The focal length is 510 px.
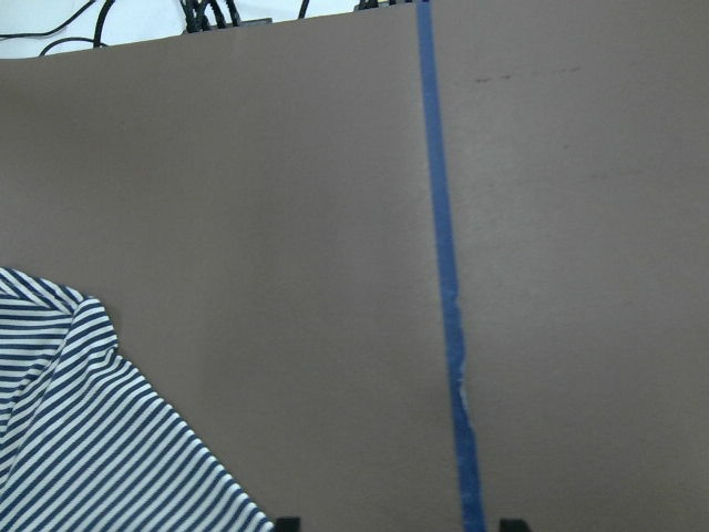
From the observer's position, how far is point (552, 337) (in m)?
0.260

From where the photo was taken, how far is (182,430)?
0.267m

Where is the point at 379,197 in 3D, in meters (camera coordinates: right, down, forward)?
(0.014, -0.040, 0.308)

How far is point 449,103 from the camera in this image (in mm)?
328

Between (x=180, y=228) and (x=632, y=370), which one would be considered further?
(x=180, y=228)

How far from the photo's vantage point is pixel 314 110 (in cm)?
34.2

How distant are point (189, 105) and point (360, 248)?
170mm

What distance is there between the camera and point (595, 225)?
281mm

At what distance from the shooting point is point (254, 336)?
0.284 metres

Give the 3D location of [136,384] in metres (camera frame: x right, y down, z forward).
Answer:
(-0.120, 0.065, 0.280)

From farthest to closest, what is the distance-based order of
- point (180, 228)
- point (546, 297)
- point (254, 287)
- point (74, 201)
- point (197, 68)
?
point (197, 68)
point (74, 201)
point (180, 228)
point (254, 287)
point (546, 297)

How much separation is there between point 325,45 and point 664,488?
33.0cm

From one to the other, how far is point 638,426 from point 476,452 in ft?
0.248

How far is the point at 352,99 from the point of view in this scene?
34.1 centimetres

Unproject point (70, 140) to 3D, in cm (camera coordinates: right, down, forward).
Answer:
(-20.3, -8.8, 36.3)

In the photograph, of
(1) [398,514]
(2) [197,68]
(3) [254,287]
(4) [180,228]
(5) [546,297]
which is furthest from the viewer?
(2) [197,68]

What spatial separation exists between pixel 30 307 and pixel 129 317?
62 millimetres

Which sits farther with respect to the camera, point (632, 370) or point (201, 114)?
point (201, 114)

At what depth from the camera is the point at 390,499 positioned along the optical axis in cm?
24.1

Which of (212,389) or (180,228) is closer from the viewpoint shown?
(212,389)

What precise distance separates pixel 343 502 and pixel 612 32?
32.7 centimetres

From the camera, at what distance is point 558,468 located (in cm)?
23.5

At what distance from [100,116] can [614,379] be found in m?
0.369
